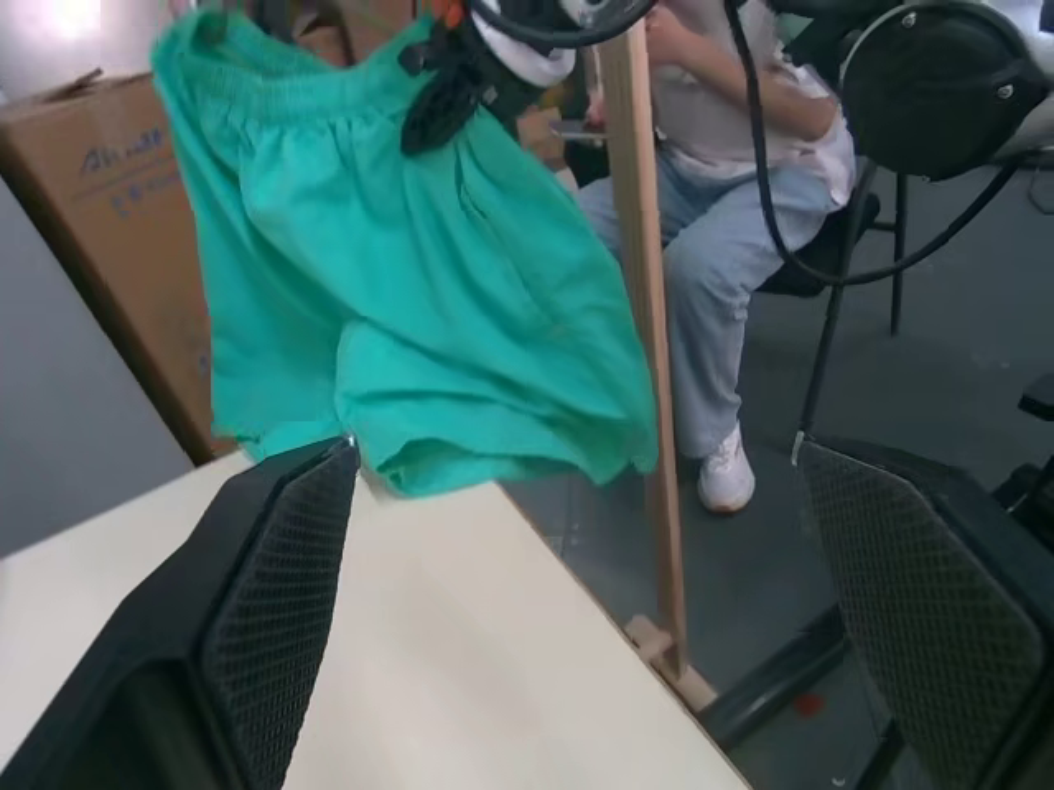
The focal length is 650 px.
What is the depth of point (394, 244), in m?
0.39
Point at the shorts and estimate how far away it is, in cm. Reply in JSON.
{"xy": [427, 311], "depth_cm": 39.3}
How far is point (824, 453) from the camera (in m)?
0.10
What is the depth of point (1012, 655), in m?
0.06
